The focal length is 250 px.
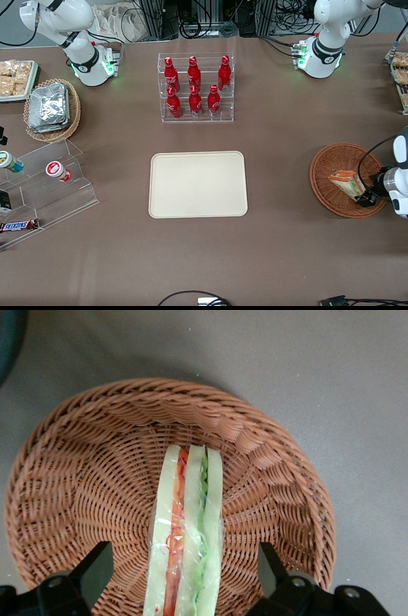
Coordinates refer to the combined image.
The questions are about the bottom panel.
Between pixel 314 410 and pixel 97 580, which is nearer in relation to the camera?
pixel 97 580

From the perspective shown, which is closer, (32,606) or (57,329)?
(32,606)

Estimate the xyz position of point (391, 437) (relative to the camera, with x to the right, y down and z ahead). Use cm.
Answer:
(16.9, -2.7, 22.4)

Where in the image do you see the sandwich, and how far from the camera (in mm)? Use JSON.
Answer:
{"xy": [188, 536], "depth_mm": 172}

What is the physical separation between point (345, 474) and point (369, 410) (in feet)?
0.20

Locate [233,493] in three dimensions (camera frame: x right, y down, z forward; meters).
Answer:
(0.026, 0.026, 0.234)

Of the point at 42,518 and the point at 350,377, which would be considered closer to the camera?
the point at 350,377

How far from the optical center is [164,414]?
210mm

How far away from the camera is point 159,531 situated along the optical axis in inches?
6.76

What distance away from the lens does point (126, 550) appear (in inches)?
10.49

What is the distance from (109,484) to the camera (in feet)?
0.81

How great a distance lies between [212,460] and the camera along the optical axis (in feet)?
0.67

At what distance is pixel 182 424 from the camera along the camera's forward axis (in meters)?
0.23

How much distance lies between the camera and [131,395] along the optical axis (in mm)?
180

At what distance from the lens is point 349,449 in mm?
230

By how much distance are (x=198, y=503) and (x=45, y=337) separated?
0.21 metres

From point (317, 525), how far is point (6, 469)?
320 millimetres

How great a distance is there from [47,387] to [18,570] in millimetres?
180
